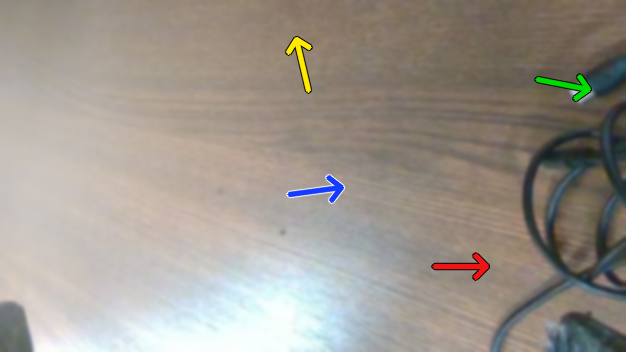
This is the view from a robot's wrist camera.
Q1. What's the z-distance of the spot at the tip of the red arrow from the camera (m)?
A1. 0.25

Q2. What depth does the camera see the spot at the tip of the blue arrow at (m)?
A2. 0.31

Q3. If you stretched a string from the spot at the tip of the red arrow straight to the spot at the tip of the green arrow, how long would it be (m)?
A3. 0.09

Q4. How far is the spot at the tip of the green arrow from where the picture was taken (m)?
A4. 0.22

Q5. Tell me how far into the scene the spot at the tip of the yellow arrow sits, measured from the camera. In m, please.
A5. 0.34

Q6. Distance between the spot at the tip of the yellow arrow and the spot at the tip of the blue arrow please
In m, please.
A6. 0.10

